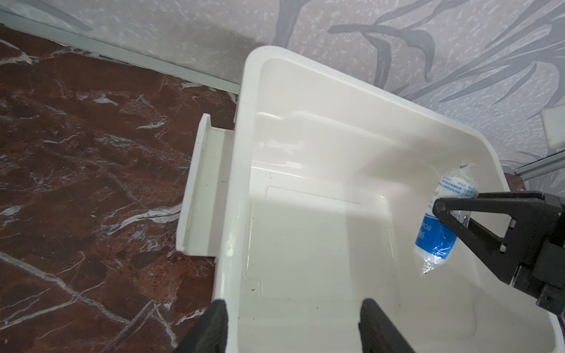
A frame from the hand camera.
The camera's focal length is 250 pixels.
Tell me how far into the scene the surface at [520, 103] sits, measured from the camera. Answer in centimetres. The camera is 48.0 centimetres from the surface at [520, 103].
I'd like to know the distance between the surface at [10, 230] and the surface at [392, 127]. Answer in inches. That's roughly 15.7 inches.
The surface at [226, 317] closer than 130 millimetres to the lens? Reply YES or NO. YES
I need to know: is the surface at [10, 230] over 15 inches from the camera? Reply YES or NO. NO
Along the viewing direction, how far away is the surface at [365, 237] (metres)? Estimated at 0.390 metres.
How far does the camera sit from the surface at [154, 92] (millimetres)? It's about 347 millimetres away.
